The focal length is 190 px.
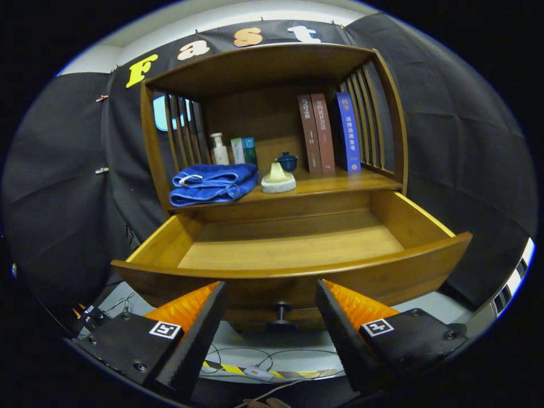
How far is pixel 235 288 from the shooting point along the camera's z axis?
0.17 metres

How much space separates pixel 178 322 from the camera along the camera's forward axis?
0.07m

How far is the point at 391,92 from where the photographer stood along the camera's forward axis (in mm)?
263

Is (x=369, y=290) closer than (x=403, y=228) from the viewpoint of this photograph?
Yes

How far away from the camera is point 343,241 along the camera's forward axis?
37.2cm

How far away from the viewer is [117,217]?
42.12 inches

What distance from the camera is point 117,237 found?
1.09 metres

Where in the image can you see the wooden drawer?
[296,266]

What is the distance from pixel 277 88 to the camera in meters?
0.57

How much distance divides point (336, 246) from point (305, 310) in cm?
20.5

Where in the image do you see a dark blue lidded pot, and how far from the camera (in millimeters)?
(287, 161), 551 millimeters

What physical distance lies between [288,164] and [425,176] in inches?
29.09

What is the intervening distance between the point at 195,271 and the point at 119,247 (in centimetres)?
154.1

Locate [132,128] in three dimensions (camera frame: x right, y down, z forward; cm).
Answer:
(-95.7, -60.9, 89.9)

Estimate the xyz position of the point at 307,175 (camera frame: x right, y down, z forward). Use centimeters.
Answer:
(9.9, -9.2, 50.7)

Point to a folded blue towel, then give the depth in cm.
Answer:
[213,182], 38.1 cm

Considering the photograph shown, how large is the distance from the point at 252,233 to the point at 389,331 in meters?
0.42

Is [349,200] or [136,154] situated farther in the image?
[136,154]

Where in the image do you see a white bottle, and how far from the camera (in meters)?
[217, 149], 0.563 meters

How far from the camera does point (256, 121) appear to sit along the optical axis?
2.056ft

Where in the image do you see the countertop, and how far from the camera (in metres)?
(352, 182), 0.387 metres

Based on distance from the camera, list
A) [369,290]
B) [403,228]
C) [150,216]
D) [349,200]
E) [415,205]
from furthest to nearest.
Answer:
[150,216] → [349,200] → [403,228] → [415,205] → [369,290]
